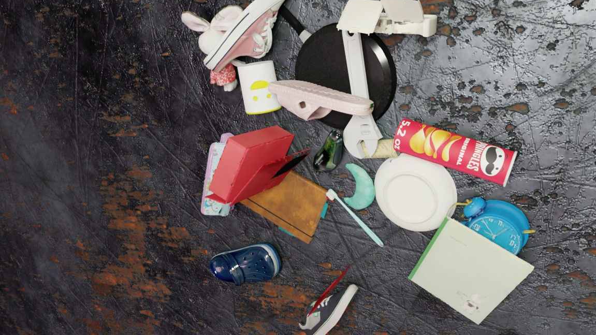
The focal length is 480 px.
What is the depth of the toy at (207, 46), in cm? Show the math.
Opposite edges: (226, 6), (226, 91)
Physical size across the view ≈ 19.3 cm
Size in the image = 91 − 6 = 85 px
Depth = focal length × physical size / size in the image = 480 × 19.3 / 85 = 109.0 cm
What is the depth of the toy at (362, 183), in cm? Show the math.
Opposite edges: (359, 166), (357, 210)
Physical size across the view ≈ 9.8 cm
Size in the image = √((359 − 357)² + (210 − 166)²) = 44 px
Depth = focal length × physical size / size in the image = 480 × 9.8 / 44 = 106.9 cm
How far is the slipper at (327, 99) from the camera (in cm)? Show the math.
Opposite edges: (268, 84), (371, 113)
Physical size across the view ≈ 21.3 cm
Size in the image = √((371 − 268)² + (113 − 84)²) = 107 px
Depth = focal length × physical size / size in the image = 480 × 21.3 / 107 = 95.6 cm
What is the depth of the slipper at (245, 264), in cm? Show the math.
Opposite edges: (213, 274), (279, 257)
Physical size across the view ≈ 18.5 cm
Size in the image = √((279 − 213)² + (274 − 257)²) = 68 px
Depth = focal length × physical size / size in the image = 480 × 18.5 / 68 = 130.6 cm
